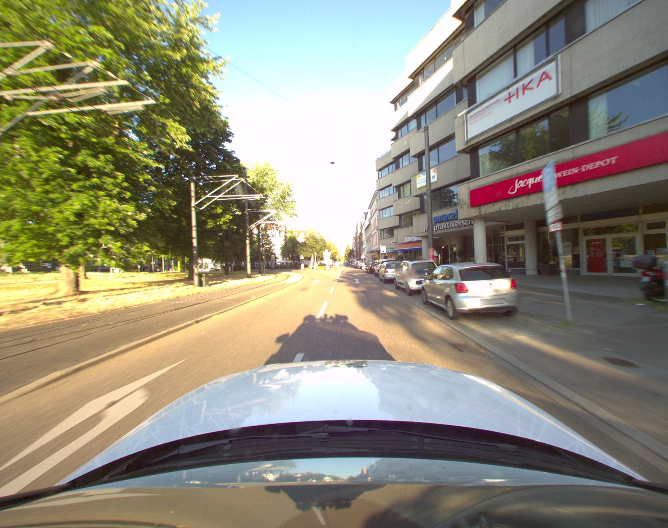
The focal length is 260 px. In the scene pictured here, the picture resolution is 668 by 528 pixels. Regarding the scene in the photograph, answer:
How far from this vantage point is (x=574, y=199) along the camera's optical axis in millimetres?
10282

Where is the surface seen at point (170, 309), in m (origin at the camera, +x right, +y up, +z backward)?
(-5.85, -1.61, -9.70)

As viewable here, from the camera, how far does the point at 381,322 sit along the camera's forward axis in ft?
22.1

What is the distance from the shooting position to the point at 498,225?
18.6m

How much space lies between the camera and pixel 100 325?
24.3ft

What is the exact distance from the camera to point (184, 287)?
59.3ft

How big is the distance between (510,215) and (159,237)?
19939 millimetres

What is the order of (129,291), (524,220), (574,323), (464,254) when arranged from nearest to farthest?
(574,323)
(129,291)
(524,220)
(464,254)

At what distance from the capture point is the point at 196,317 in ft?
25.7

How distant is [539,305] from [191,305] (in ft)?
39.1

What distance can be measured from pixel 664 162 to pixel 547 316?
682cm

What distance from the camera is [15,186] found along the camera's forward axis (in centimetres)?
1143

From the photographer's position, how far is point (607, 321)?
545cm

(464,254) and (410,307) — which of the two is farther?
(464,254)

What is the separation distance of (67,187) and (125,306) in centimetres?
484

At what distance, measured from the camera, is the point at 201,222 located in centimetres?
2033

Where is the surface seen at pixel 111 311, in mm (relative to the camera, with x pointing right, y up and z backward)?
(-7833, -1644, -9628)

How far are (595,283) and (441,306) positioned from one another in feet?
29.5

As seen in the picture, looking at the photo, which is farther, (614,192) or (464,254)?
(464,254)

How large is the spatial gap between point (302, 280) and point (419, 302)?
17429 millimetres

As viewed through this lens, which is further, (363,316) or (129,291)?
(129,291)

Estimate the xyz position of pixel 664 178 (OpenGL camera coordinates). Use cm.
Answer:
(1037, 264, -787)

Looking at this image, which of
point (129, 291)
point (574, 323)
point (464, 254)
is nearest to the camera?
point (574, 323)
